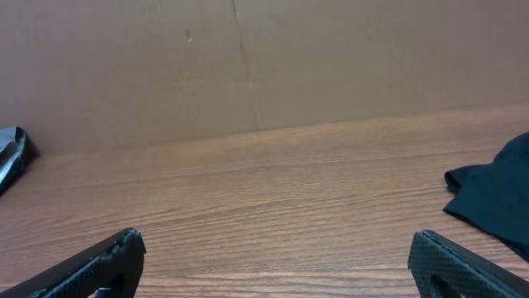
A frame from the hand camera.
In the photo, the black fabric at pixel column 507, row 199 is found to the right of the gripper.
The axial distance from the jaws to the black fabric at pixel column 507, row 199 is 8.1 in.
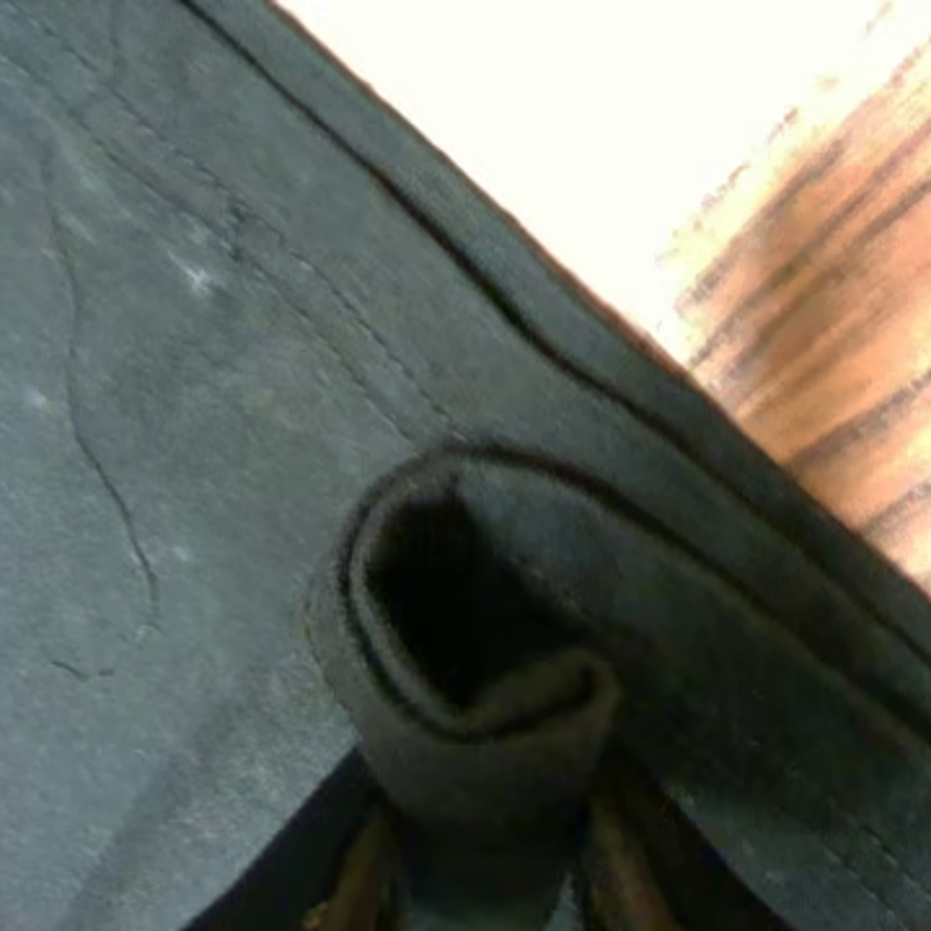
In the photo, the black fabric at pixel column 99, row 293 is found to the left of the gripper.
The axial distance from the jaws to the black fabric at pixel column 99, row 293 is 1.3 in.
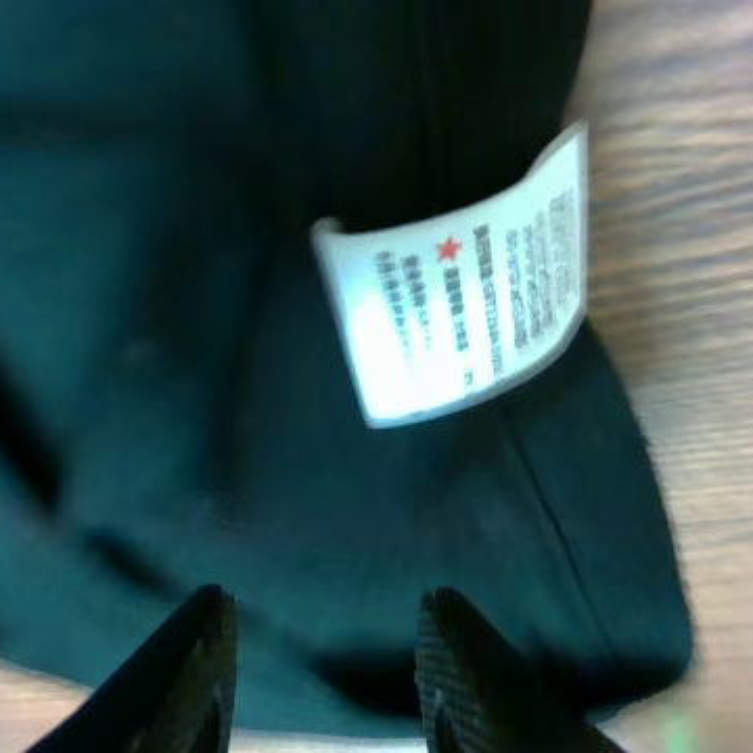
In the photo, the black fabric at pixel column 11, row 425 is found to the left of the gripper.
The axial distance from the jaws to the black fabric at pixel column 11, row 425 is 2.6 in.
